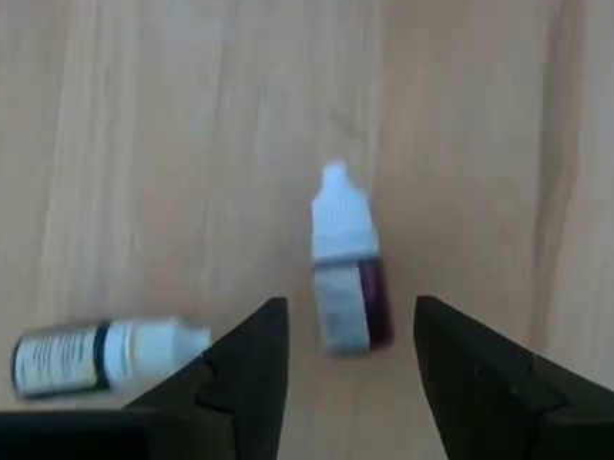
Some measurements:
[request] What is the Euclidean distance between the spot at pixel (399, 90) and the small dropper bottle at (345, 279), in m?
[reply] 0.054 m
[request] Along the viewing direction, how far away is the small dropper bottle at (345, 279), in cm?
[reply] 11.5 cm
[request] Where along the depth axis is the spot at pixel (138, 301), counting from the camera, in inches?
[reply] 4.8 in
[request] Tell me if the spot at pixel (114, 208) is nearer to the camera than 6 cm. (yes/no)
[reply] No
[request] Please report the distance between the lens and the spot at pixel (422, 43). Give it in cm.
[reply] 12.6 cm
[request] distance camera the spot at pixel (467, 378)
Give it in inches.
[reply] 3.1 in
